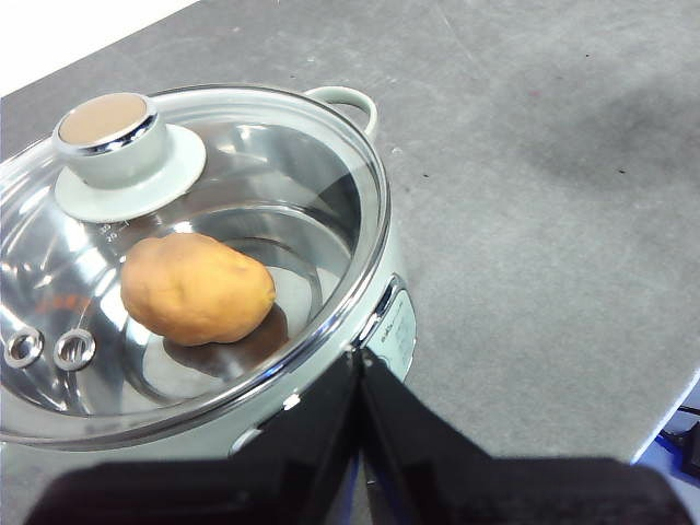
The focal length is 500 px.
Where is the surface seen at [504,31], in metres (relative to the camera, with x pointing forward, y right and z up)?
(0.581, 0.170, 0.270)

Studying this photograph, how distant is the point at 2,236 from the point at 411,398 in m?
0.286

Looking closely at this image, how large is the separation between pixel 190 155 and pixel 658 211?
35.1 centimetres

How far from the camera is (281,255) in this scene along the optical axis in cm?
34.9

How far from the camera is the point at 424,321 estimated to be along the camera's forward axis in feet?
1.174

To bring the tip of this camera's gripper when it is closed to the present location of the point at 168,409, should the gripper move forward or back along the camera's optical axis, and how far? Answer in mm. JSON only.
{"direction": "forward", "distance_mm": 45}

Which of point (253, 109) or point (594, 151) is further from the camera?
point (594, 151)

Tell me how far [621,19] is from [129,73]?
0.591 m

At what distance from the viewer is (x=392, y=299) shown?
230 millimetres

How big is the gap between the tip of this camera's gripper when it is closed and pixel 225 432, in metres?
0.089

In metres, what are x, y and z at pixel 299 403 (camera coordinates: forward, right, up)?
(0.098, -0.012, -0.028)

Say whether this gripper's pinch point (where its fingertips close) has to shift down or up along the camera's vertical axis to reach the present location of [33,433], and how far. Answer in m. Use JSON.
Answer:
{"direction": "down", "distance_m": 0.035}

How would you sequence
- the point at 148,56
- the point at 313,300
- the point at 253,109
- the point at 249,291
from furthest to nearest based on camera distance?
the point at 148,56
the point at 313,300
the point at 253,109
the point at 249,291

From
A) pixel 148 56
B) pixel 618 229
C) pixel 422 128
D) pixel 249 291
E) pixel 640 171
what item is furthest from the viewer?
pixel 148 56

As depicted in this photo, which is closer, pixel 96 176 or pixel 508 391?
pixel 96 176

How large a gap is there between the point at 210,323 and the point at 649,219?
1.094ft

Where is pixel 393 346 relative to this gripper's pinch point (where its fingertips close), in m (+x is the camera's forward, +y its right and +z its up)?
(0.110, 0.017, -0.014)

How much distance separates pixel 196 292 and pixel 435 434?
0.201 m

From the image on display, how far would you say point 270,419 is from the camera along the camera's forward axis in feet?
0.666

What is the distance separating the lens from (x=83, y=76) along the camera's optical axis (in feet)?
2.094

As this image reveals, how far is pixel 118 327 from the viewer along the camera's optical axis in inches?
12.32

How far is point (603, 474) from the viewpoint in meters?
0.054

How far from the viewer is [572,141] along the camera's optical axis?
17.78 inches

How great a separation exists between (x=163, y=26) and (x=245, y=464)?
773 millimetres

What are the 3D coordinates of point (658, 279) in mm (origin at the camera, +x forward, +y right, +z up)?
(354, 213, -12)

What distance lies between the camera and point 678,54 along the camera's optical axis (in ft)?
1.680

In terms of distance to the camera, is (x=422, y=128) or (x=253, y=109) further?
(x=422, y=128)
